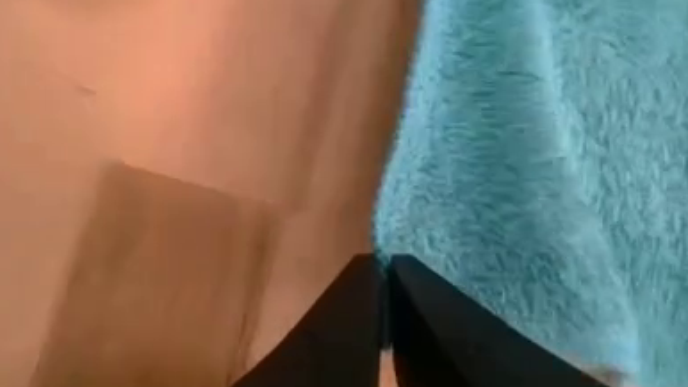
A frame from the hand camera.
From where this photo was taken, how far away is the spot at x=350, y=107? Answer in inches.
It's about 5.4 in away.
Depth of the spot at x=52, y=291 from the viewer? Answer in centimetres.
Roughly 11.5 cm.
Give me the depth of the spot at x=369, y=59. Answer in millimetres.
I'd estimate 139 mm.
